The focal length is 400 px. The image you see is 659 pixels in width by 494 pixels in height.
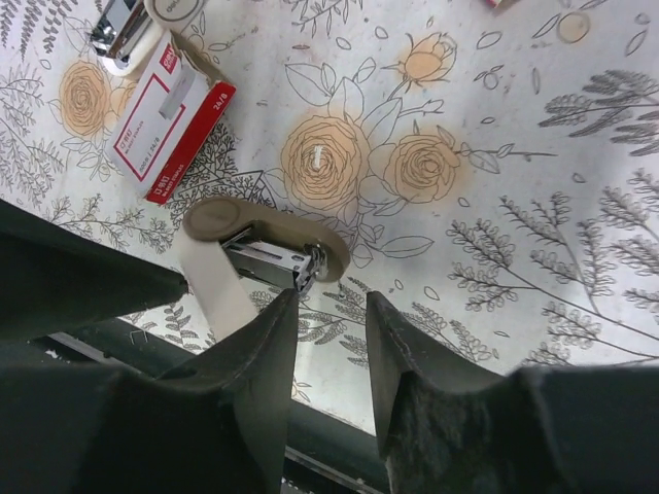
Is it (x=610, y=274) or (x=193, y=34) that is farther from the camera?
(x=193, y=34)

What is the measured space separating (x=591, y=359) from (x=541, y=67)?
0.102 metres

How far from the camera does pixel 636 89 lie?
0.125 meters

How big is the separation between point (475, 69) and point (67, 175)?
0.726ft

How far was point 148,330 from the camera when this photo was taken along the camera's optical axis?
0.218 m

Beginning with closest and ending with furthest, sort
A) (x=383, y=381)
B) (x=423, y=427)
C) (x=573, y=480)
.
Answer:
(x=573, y=480) → (x=423, y=427) → (x=383, y=381)

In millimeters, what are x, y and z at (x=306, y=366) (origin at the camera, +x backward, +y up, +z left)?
(-182, -52, 12)

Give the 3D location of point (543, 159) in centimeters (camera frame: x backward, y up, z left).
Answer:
(-13.7, 3.2, -7.2)

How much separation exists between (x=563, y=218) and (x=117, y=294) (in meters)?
0.165

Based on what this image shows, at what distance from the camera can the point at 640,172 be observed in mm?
127

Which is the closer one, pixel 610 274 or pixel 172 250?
pixel 610 274

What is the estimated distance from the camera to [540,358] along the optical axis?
145 millimetres

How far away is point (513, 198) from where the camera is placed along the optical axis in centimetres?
14.2

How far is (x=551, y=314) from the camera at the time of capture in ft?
0.464

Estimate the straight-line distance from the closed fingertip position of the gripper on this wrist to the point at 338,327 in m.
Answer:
0.029

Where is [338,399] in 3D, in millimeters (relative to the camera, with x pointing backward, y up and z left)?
(-178, -66, -2)

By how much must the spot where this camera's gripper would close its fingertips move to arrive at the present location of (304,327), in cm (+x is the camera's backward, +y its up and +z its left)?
(-3.1, -1.5, 1.2)

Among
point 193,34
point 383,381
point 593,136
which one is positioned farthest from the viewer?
point 193,34

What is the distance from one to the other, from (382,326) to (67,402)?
83 mm

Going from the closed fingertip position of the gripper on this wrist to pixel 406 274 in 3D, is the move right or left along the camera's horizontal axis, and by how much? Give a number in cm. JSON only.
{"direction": "right", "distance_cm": 3.0}

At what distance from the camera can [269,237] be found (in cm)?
15.7

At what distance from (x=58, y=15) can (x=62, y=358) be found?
0.652 feet

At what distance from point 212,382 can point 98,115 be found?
20.4cm

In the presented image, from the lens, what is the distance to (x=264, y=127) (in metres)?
0.177

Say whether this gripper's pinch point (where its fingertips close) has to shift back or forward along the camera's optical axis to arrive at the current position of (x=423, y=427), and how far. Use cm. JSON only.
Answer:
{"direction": "back", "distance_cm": 9.1}

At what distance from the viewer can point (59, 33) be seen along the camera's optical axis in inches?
8.59

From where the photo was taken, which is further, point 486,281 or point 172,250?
point 172,250
